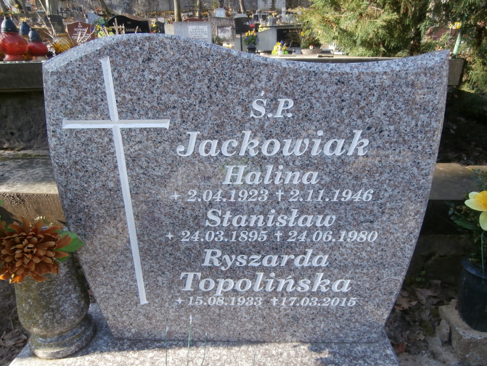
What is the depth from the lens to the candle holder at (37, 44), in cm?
180.6
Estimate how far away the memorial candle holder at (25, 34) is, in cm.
189.1
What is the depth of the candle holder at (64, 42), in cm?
208.2
